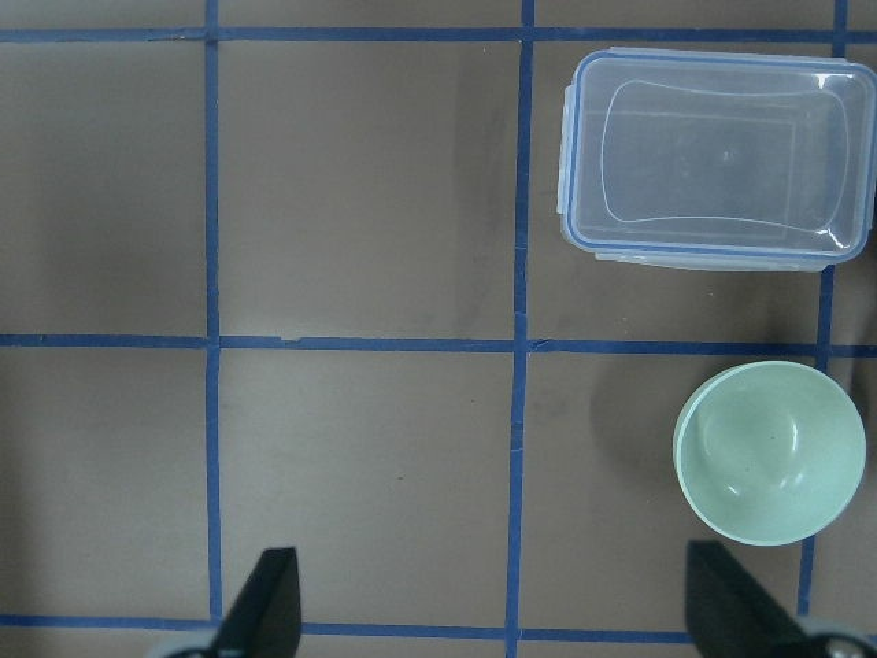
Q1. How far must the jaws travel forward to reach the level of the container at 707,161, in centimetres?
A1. The container at 707,161 is 28.3 centimetres ahead.

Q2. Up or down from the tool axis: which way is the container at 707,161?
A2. Go up.

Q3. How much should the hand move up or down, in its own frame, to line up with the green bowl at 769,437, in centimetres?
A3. Move the gripper 6.6 centimetres down.

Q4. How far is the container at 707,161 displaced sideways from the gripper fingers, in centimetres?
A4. Just about 16.5 centimetres right.

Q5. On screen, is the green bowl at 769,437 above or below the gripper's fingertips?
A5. The green bowl at 769,437 appears above the gripper's fingertips in the shot.

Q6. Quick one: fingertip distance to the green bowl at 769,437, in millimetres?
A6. About 422 millimetres straight-line.

